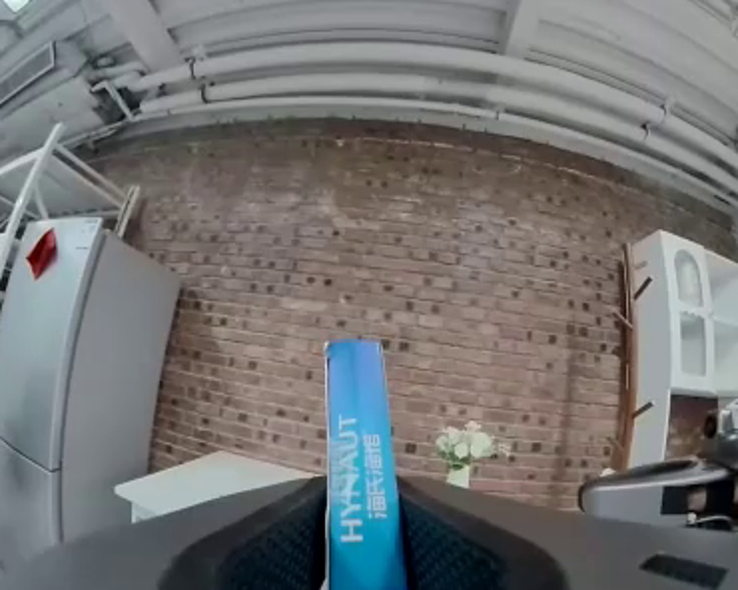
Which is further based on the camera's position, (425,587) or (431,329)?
(431,329)

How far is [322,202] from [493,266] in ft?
2.857

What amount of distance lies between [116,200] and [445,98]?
1.874 m

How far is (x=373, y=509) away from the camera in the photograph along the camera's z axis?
0.084 meters

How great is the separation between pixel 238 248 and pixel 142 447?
3.420 feet

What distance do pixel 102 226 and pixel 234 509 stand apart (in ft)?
3.839

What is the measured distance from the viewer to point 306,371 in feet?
4.037

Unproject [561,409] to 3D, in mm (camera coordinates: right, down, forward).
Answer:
(854, 484, 1144)

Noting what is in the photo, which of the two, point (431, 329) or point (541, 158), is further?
point (541, 158)

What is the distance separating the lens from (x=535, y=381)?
1.186 m

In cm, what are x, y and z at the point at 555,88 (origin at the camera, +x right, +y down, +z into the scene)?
(92.6, -105.4, 125.7)

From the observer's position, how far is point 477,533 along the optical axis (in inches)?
2.34

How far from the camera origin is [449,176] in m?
1.494

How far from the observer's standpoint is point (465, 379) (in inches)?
47.19

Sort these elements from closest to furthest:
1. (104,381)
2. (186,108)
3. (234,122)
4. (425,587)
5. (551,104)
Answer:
(425,587), (104,381), (551,104), (186,108), (234,122)

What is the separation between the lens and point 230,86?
140.8 cm

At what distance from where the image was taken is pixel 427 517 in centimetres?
7.6

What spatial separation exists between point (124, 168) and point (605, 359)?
10.004 feet

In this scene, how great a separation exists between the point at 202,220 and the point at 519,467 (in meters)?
1.944

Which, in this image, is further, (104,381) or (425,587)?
(104,381)

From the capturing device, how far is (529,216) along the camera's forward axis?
1420 mm

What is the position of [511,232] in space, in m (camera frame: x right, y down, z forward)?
(0.687, -0.314, 1.393)

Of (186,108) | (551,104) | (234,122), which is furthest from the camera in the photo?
(234,122)
